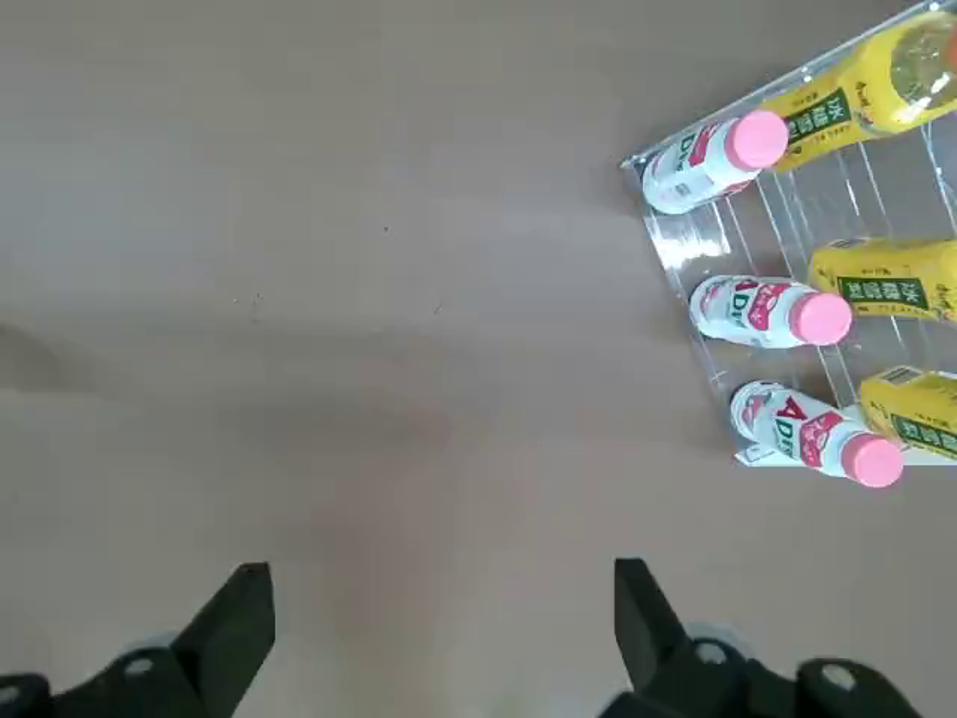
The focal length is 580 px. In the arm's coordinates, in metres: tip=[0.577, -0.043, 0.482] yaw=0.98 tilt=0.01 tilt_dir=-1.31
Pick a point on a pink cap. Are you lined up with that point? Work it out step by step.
Pink cap: at (755, 142)
Spot straight below the gripper: (477, 358)
Error right in the picture ≈ 0.204 m
Error up in the picture ≈ 0.175 m
Picture right, in the arm's axes = (cos(yaw), sin(yaw)) = (cos(0.98), sin(0.98)) = (0.557, 0.830)
Picture up, in the arm's axes = (-sin(yaw), cos(yaw)) = (-0.830, 0.557)
Move = error right × picture right + error up × picture up = 0.204 × (0.557, 0.830) + 0.175 × (-0.830, 0.557) = (-0.032, 0.267) m
Goal = tip + move = (0.577, -0.043) + (-0.032, 0.267) = (0.545, 0.224) m
Length of the move = √((-0.032)² + 0.267²) = 0.269 m
Lined up (within 0.02 m)? 0.269 ≥ 0.02, so no
